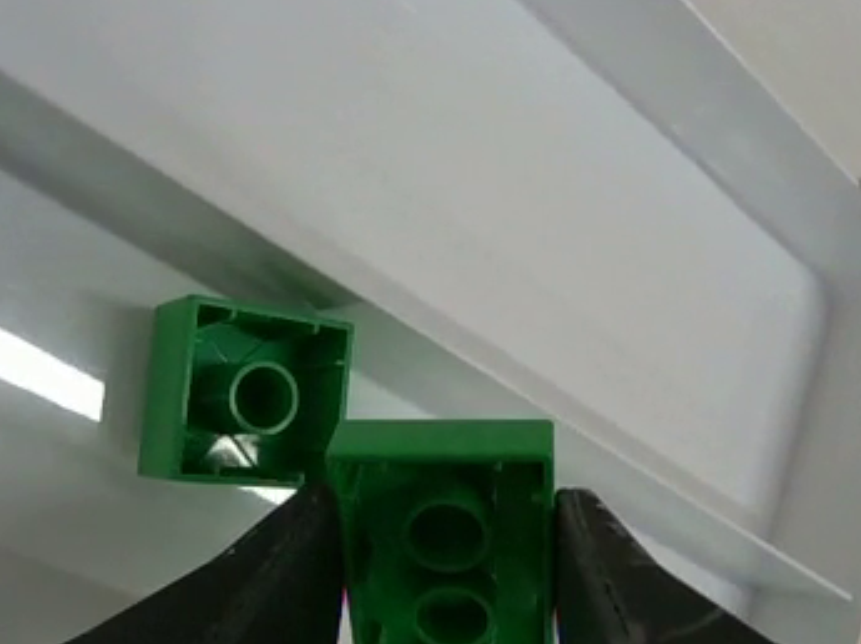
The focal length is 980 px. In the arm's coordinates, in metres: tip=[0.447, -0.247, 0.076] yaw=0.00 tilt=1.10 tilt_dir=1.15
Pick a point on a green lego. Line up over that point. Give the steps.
Green lego: pixel (442, 497)
Where the gripper would land: (463, 504)
Error right in the image ≈ -0.010 m
Error up in the image ≈ 0.001 m
Image right, in the arm's axes = (cos(yaw), sin(yaw)) = (cos(0.00), sin(0.00)) = (1.000, 0.000)
Image up, in the arm's axes = (-sin(yaw), cos(yaw)) = (0.000, 1.000)
Move = error right * image right + error up * image up = -0.010 * (1.000, 0.000) + 0.001 * (0.000, 1.000) = (-0.010, 0.001) m
Target = tip + move = (0.447, -0.247) + (-0.010, 0.001) = (0.437, -0.246) m
Distance to move = sqrt((-0.010)^2 + 0.001^2) = 0.010 m
Lined up before moving (within 0.02 m)? 0.010 < 0.02, so yes
